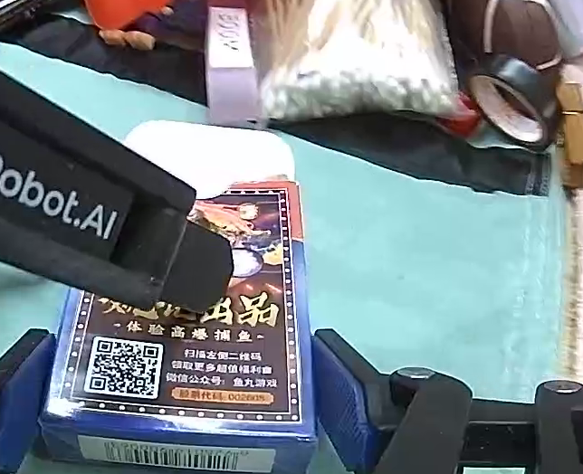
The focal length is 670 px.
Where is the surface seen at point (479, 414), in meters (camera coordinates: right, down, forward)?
(0.028, 0.026, 0.095)

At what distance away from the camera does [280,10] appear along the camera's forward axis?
0.261 meters

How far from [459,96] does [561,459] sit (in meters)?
0.188

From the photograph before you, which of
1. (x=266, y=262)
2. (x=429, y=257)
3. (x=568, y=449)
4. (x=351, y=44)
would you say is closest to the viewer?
(x=568, y=449)

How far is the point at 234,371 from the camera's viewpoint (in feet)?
0.419

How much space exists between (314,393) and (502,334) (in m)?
0.078

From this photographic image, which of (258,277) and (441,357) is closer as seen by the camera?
(258,277)

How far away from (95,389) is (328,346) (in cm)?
4.5

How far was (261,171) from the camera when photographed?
199 mm

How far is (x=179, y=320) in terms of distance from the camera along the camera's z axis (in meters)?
0.136

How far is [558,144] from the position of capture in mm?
247

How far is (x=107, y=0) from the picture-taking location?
266mm

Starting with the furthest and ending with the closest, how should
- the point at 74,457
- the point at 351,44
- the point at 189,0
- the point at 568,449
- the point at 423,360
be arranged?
the point at 189,0, the point at 351,44, the point at 423,360, the point at 74,457, the point at 568,449

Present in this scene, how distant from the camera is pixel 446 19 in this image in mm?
264

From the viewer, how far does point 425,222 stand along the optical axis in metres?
0.217

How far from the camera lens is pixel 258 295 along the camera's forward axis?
144mm

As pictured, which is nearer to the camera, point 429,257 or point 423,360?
point 423,360

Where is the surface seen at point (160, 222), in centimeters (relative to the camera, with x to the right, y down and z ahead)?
(-1.9, -0.2, 9.7)

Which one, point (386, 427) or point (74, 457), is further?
point (74, 457)

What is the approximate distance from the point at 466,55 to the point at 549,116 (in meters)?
0.044

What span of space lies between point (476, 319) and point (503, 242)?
36mm

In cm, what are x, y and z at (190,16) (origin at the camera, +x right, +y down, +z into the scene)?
(-4.1, -9.2, 26.9)
